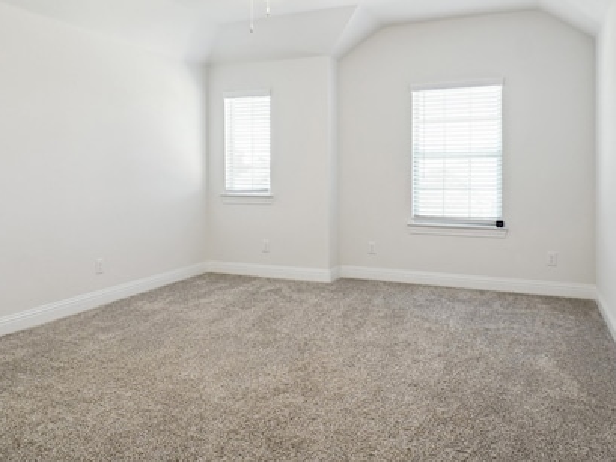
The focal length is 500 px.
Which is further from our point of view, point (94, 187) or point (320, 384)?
point (94, 187)

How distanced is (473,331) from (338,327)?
1.00 metres

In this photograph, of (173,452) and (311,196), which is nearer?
(173,452)

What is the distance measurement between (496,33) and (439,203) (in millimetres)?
1747

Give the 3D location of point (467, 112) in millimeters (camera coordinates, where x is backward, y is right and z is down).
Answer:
(-5021, 1594, -1196)

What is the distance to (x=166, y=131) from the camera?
208 inches

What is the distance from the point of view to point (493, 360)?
3.24 meters

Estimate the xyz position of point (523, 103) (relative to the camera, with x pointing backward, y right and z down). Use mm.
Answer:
(-4796, 2051, -1227)

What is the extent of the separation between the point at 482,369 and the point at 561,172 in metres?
2.52

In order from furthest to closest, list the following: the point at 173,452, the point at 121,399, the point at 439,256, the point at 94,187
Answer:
the point at 439,256, the point at 94,187, the point at 121,399, the point at 173,452

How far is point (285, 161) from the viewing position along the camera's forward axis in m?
5.57

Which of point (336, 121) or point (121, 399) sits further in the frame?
point (336, 121)

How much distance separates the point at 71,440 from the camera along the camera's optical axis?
88.9 inches

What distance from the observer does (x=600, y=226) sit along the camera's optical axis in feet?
14.5

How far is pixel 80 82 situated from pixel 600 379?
14.3 feet

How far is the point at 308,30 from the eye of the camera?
497 centimetres

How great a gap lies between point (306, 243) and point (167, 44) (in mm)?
2537

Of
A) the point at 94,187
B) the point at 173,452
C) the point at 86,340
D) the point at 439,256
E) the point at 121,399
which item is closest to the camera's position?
the point at 173,452

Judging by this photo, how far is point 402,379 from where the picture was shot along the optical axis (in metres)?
2.93

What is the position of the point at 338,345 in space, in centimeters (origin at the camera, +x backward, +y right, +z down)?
(-352, 20, 78)

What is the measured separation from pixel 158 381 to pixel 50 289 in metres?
1.78

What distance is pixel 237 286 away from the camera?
5.27 metres

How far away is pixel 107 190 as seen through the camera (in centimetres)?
460
